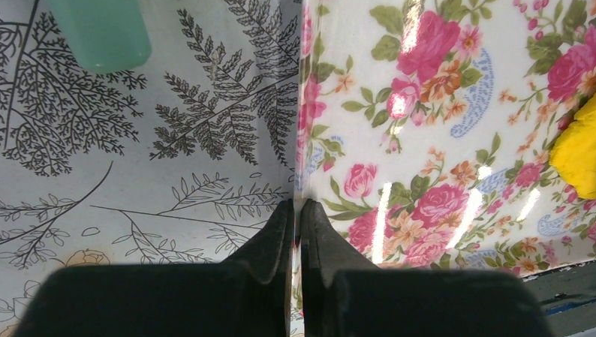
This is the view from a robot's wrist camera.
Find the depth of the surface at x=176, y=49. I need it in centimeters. 10.6 centimeters.
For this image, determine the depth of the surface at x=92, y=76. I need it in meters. 0.105 meters.
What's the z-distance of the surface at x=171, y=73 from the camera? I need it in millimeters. 110 millimeters.
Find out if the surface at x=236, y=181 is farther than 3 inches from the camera Yes.
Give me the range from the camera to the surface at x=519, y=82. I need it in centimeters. 14.2 centimeters.
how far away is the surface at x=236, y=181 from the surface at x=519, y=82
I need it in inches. 5.3 inches.
